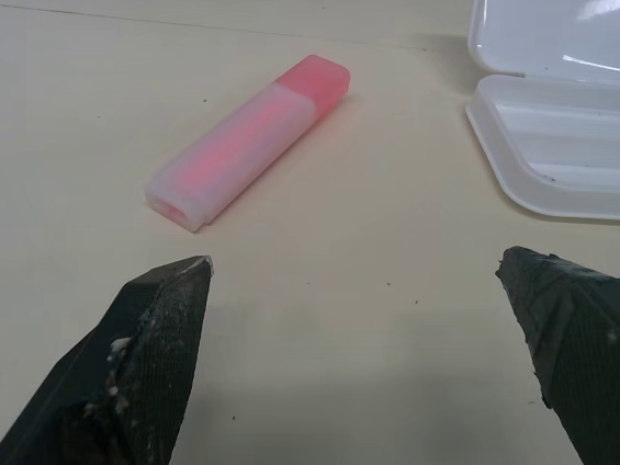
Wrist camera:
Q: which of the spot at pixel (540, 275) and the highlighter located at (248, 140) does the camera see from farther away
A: My answer is the highlighter located at (248, 140).
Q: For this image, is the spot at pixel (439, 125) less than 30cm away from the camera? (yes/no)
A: yes
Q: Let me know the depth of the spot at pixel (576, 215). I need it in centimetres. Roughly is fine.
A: About 17cm from the camera.
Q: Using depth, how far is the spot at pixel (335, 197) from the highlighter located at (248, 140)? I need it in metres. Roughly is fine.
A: Roughly 0.04m in a straight line.
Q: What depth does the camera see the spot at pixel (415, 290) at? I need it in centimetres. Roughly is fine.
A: The spot at pixel (415, 290) sits about 14cm away.
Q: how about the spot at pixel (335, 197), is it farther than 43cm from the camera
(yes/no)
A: no
